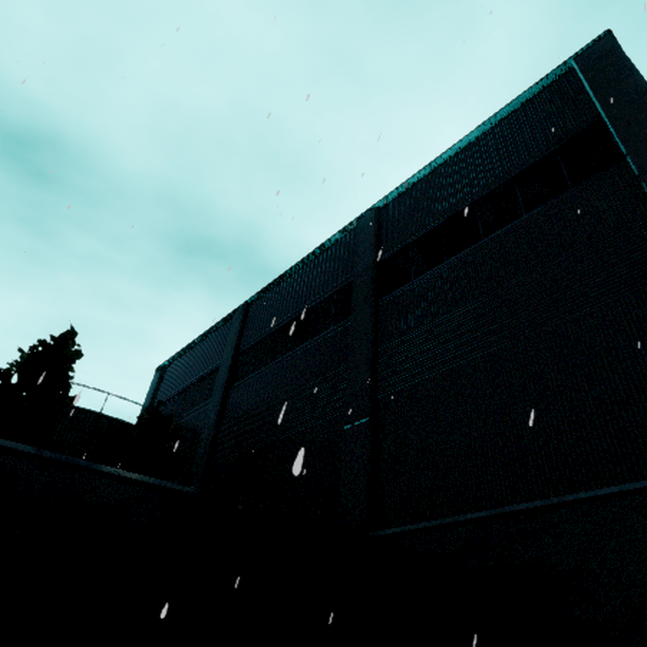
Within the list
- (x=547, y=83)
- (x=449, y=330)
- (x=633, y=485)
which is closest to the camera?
(x=633, y=485)

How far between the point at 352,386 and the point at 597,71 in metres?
9.70

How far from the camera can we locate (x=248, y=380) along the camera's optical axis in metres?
17.4

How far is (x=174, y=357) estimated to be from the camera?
25202 mm

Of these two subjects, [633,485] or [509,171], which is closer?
[633,485]

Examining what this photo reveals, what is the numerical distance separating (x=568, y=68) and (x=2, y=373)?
1962 cm

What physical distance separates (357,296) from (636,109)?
27.1ft

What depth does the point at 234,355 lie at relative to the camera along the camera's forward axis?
1911 centimetres

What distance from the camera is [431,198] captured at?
13218 millimetres

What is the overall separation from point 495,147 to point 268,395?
1044 cm

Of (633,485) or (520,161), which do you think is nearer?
(633,485)

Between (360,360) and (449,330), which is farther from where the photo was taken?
(360,360)

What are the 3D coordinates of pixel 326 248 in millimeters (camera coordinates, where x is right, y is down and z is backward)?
(118, -2812, -17210)

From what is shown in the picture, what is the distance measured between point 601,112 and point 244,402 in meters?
13.9

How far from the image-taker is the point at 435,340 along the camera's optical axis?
10.7 m

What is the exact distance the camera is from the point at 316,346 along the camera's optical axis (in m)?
14.7

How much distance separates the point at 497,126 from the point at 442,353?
687 centimetres

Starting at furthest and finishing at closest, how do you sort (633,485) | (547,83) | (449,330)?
(547,83), (449,330), (633,485)

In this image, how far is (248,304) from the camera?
20583mm

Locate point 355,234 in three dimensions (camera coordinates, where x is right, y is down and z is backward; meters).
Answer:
(1.12, -3.13, -15.95)

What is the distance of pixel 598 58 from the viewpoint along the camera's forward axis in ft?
32.2

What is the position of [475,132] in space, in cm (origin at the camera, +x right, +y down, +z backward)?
(443, -554, -1255)

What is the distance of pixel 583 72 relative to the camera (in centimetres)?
1004
